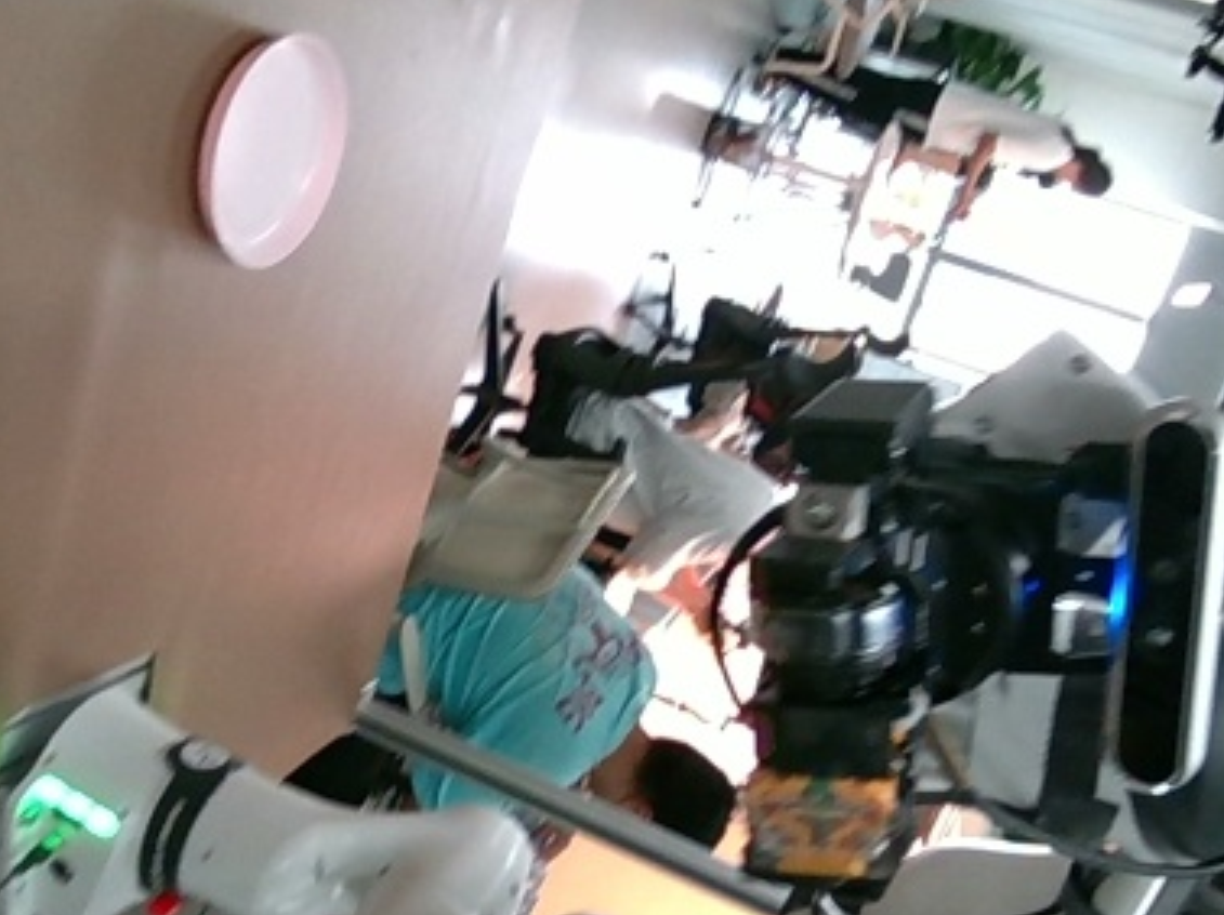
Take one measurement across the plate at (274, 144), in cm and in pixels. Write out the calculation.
Physical size ≈ 18.0 cm
Edges: (235, 261), (310, 36)
Size in pixels = √((310 - 235)² + (261 - 36)²) = 237 px
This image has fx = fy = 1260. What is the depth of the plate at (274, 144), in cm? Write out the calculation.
Depth = focal length · physical size / size in pixels = 1260 · 18.0 / 237 = 95.7 cm
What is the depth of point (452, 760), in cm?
172.6
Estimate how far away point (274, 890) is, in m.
0.986
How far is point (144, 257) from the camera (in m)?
0.895
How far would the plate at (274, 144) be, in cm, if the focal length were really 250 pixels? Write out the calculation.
Depth = focal length · physical size / size in pixels = 250 · 18.0 / 237 = 19.0 cm
